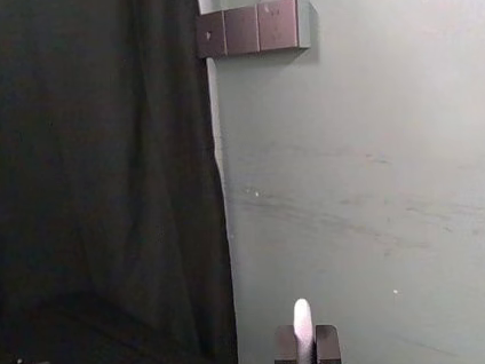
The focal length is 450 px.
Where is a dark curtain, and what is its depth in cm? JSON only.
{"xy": [58, 123], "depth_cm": 87.1}
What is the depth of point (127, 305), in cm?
101.5
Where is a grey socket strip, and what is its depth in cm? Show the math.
Pixel: (253, 25)
Edges: (252, 6), (256, 51)
Span in pixels = sqrt((256 - 252)^2 + (51 - 6)^2) = 45 px
Actual span: about 8.3 cm
Distance = focal length * actual span / span in pixels = 450 * 8.3 / 45 = 83.0 cm
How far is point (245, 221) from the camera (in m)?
1.023
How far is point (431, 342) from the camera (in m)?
0.786
